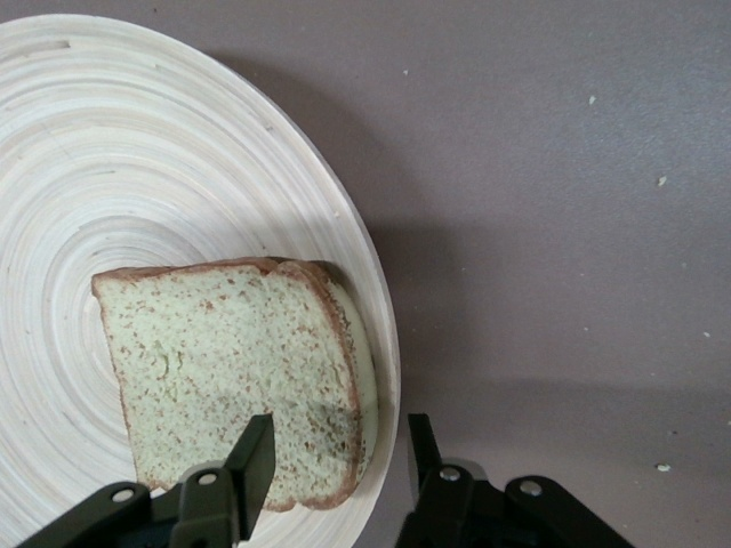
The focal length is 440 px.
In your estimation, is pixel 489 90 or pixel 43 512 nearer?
pixel 489 90

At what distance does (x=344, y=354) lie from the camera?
0.171m

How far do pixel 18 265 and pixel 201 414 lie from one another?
137 mm

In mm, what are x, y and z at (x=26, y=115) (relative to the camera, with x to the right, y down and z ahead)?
(-162, -76, 208)

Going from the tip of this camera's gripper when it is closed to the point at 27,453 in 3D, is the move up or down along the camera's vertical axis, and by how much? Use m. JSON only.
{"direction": "down", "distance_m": 0.044}

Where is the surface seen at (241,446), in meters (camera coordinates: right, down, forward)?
(-0.039, 0.052, 0.134)

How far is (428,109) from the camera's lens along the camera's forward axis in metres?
0.192

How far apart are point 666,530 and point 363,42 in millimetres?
253

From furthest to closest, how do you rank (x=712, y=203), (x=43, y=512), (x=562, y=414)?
(x=43, y=512), (x=562, y=414), (x=712, y=203)

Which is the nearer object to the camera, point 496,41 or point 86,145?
point 496,41

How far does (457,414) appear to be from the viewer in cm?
21.0

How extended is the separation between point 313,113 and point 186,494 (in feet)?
0.538

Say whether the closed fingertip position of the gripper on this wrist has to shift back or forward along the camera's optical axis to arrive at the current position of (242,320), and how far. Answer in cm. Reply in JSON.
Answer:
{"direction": "forward", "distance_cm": 2.0}

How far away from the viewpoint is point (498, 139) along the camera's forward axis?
0.609ft

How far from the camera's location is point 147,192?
0.212 metres

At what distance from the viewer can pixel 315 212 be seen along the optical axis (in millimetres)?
183

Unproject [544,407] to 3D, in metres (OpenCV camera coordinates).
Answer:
(0.079, 0.059, 0.198)

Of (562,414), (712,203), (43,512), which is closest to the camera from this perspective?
(712,203)

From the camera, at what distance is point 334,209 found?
0.179 m

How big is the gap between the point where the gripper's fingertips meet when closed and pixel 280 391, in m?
0.035

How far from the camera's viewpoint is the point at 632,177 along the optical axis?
17.4cm

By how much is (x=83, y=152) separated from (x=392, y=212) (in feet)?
0.501

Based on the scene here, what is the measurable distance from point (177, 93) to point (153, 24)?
67 millimetres

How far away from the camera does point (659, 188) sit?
172 millimetres

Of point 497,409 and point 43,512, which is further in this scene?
point 43,512

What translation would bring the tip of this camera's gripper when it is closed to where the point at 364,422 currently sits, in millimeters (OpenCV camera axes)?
(9, -1, 13)

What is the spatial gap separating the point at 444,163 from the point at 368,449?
12.5cm
